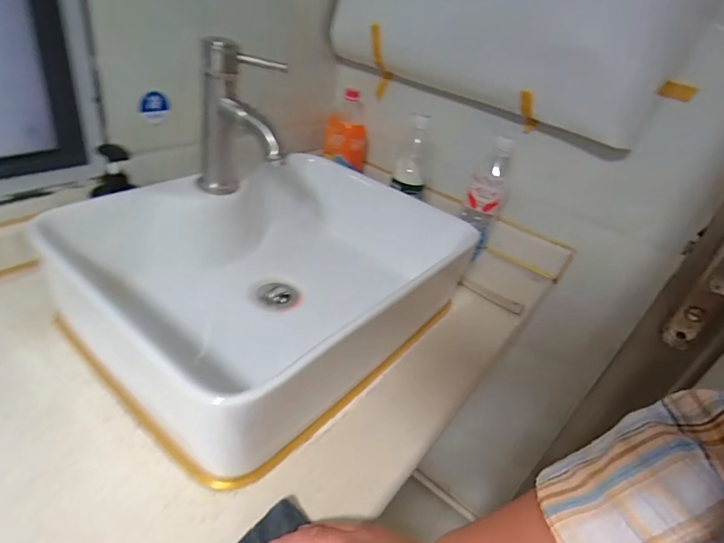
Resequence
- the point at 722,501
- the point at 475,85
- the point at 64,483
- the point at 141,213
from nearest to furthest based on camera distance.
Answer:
the point at 722,501
the point at 64,483
the point at 141,213
the point at 475,85

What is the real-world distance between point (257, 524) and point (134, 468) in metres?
0.13

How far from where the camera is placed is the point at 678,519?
252mm

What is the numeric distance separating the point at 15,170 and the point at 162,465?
0.47 metres

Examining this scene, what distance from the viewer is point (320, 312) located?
25.76 inches

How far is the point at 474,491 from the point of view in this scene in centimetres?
114.4

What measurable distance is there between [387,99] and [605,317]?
0.60 metres

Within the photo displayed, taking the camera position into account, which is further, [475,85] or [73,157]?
[475,85]

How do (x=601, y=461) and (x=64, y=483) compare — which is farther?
(x=64, y=483)

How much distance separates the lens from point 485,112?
2.514 feet

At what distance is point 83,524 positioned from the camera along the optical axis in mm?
340

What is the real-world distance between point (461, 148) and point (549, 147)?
16.0cm

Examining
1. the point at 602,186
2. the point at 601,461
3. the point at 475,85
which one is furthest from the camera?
the point at 475,85

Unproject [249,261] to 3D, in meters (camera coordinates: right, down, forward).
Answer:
(-0.164, -0.015, 0.616)

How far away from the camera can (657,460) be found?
26.8 cm

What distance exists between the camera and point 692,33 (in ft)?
1.90

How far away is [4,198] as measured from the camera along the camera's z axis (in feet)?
1.75

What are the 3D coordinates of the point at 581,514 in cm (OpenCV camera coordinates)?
(13.6, 15.0, 27.8)

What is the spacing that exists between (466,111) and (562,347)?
51.9 cm

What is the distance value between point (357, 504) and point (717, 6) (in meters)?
0.71

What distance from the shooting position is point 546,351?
93.5 centimetres

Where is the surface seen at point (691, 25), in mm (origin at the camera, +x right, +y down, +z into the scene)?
(417, -313, 576)

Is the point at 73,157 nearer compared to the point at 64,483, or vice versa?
the point at 64,483
